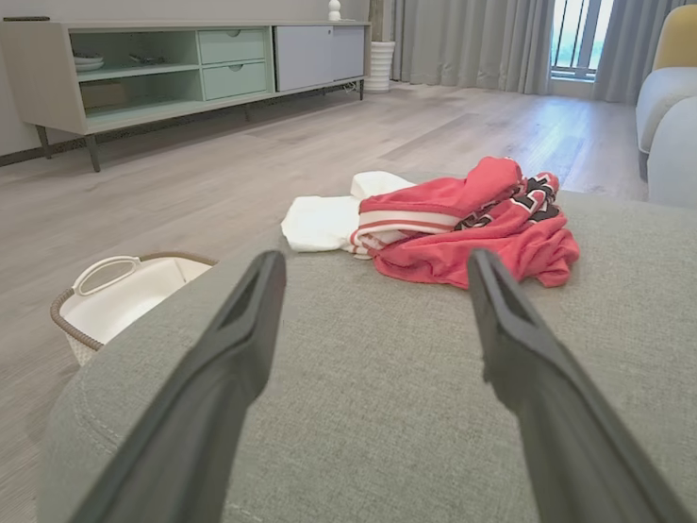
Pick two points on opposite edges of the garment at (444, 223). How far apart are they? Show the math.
Real span ≈ 15.9 cm
Edges: (358, 226), (566, 220)
Span in the image = sqrt((566 - 358)^2 + (226 - 220)^2) = 208 px
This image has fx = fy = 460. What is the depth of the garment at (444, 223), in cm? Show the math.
Distance = focal length * real span / span in the image = 460 * 15.9 / 208 = 35.2 cm
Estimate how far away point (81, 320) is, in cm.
71.7
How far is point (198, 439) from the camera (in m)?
0.06
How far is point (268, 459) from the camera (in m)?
0.22
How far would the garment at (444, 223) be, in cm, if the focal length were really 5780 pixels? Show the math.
Distance = focal length * real span / span in the image = 5780 * 15.9 / 208 = 441.8 cm
